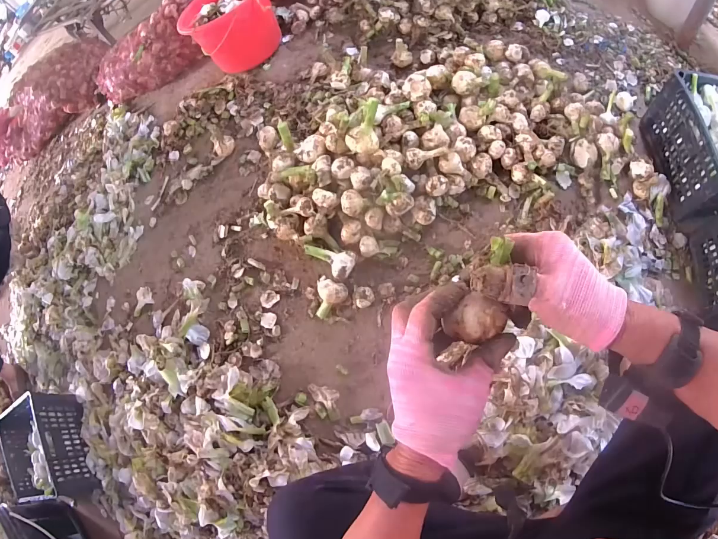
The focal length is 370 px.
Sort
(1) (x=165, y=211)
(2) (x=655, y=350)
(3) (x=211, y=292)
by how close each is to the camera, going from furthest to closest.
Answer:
(1) (x=165, y=211)
(3) (x=211, y=292)
(2) (x=655, y=350)

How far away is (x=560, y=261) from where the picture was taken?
233mm

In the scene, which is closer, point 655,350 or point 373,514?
point 655,350

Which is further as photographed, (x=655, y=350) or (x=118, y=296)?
(x=118, y=296)

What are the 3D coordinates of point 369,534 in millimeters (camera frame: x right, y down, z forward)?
(1, 207, 231)

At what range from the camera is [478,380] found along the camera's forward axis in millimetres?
247

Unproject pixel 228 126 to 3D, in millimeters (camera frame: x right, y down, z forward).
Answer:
(-382, -405, 941)

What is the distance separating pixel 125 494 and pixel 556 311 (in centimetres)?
99.9

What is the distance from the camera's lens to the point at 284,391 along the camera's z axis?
725mm

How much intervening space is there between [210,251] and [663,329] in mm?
889

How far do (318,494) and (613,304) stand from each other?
30.7 cm

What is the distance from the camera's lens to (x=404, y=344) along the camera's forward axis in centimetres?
26.3

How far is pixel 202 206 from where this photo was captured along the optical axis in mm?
897

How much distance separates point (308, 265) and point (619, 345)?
0.648 m

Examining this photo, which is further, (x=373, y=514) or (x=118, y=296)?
(x=118, y=296)

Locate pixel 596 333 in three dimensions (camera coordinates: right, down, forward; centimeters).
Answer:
(16.5, 4.5, 21.4)

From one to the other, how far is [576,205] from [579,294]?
569 mm

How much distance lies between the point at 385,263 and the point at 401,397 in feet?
1.603

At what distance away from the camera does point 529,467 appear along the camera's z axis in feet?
1.605

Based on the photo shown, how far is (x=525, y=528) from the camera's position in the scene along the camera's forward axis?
33.3 centimetres

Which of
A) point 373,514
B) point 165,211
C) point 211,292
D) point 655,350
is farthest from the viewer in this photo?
point 165,211

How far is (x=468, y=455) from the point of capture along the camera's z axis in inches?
22.02

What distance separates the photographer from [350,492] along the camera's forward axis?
31.7 centimetres
